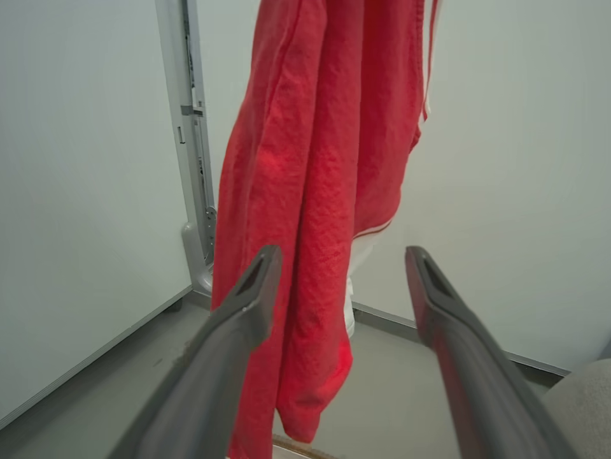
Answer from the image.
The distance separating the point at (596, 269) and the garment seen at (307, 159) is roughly 25.8 inches.
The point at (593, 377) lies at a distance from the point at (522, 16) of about 19.8 inches.
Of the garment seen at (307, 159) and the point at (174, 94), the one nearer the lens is the garment seen at (307, 159).
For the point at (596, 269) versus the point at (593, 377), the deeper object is the point at (596, 269).
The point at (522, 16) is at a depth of 16.8 inches.
